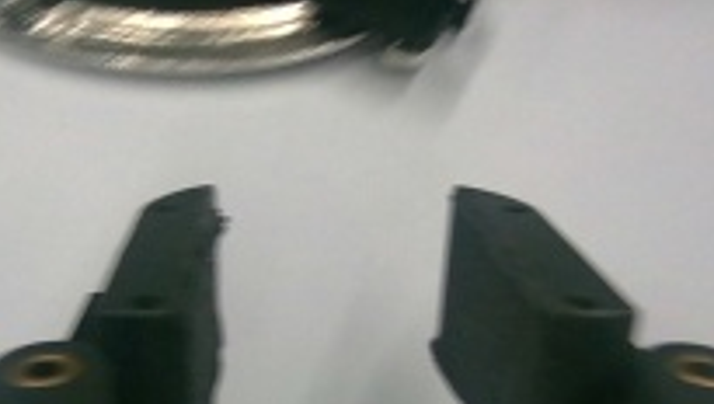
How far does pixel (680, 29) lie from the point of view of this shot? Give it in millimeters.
Roughly 204 mm
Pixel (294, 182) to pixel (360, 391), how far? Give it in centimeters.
Roughly 5.3 cm
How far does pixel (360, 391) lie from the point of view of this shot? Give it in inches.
Roughly 5.5 in
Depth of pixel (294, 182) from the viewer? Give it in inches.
Roughly 6.8 in
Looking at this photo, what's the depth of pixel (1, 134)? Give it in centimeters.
Roughly 18.2 cm
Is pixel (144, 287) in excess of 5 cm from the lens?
Yes
